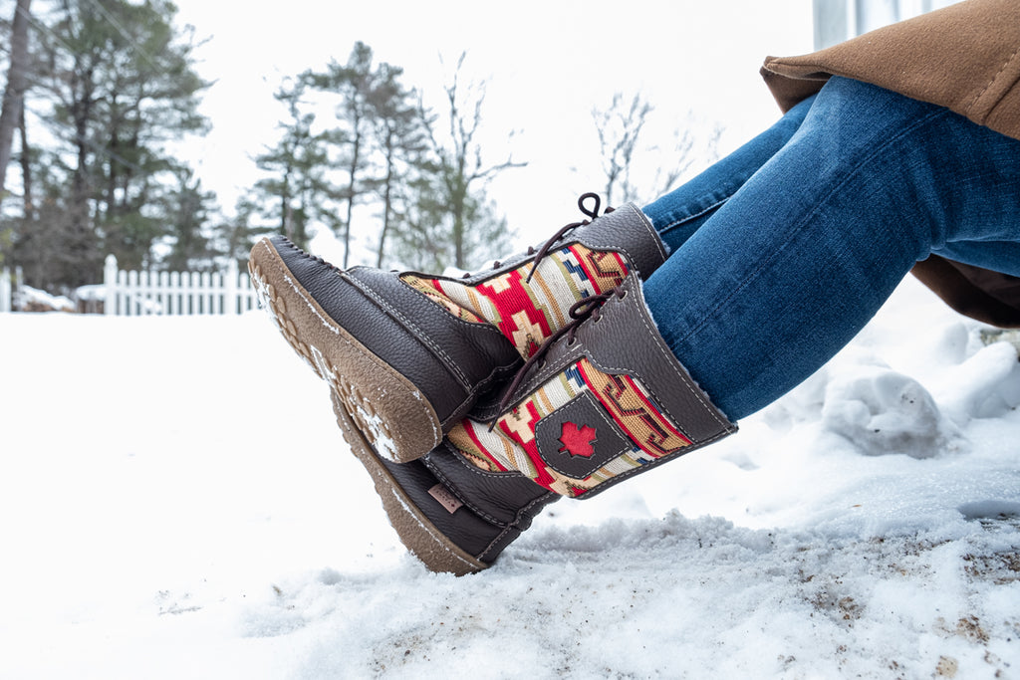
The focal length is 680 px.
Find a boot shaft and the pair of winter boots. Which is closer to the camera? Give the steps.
Boot shaft: at (597, 406), depth ≈ 53.4 cm
Pair of winter boots: at (494, 377), depth ≈ 64.7 cm
Depths: 53.4 < 64.7
Closer to the camera: boot shaft
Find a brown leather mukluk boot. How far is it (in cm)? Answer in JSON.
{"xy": [438, 324], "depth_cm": 63.6}
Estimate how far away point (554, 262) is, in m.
0.66
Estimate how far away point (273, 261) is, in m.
0.67
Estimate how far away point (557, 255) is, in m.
0.67
